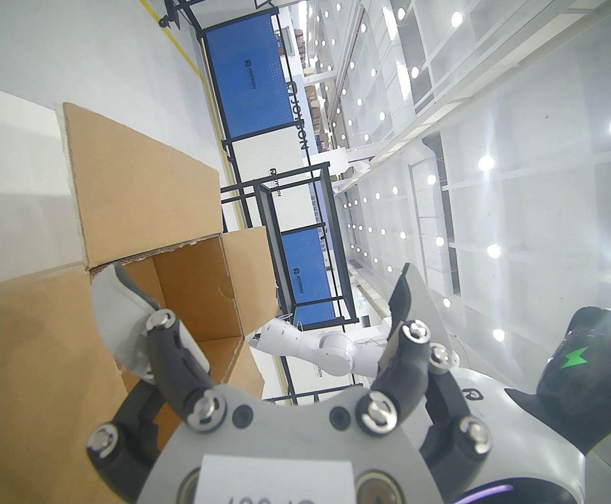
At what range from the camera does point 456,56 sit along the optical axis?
125.06 inches

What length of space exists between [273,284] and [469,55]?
460.9 centimetres

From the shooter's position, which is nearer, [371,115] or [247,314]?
[247,314]

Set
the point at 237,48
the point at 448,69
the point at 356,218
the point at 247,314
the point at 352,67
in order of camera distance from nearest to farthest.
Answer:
the point at 247,314 → the point at 237,48 → the point at 448,69 → the point at 352,67 → the point at 356,218

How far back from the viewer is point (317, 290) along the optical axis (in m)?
3.240

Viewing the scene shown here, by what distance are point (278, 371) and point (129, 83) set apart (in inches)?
139.77

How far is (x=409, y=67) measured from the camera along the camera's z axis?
402.4 cm

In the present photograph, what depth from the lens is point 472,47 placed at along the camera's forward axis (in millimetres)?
2905

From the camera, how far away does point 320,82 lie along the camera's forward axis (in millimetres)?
5574

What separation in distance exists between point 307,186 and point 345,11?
4358mm

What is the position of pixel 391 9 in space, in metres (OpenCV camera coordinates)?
(1.754, -4.335, 3.665)

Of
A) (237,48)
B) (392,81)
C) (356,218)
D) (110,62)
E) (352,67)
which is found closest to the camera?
(110,62)

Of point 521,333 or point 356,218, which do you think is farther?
point 356,218

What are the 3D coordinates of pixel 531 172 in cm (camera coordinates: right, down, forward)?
(322.3, -112.7, 284.5)

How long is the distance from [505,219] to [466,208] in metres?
0.720

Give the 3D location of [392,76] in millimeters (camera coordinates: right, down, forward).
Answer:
(1891, -3399, 4138)

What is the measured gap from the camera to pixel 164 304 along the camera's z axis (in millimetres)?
475

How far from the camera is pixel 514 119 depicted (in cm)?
292.9

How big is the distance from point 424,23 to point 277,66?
2.777 m

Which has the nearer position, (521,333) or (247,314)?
(247,314)

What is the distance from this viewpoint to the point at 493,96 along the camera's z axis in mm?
3117

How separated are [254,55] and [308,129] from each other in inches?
43.63

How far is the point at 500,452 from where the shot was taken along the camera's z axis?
313 mm
